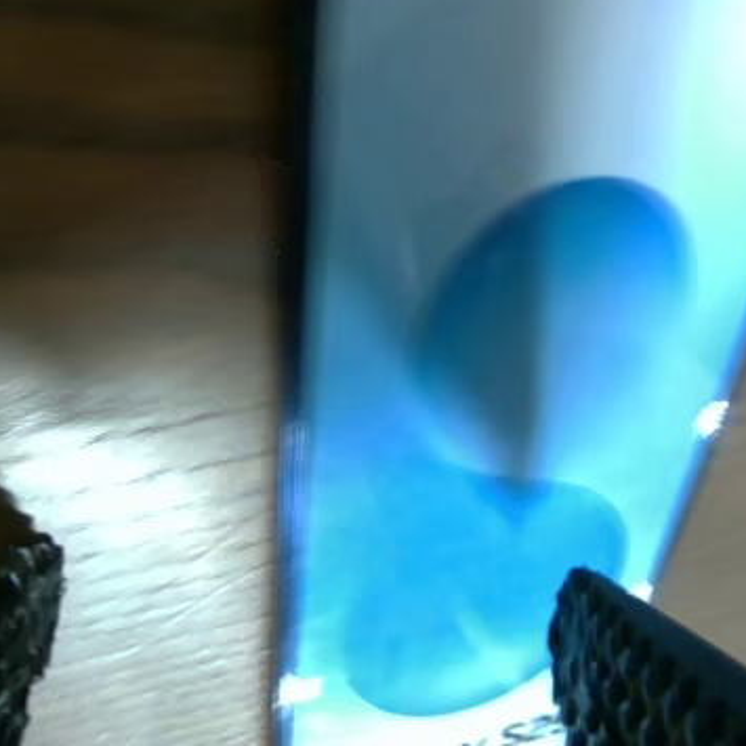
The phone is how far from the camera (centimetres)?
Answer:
approximately 8.1 cm
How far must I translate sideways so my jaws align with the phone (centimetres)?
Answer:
right 3.2 cm
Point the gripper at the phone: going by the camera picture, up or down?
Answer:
up
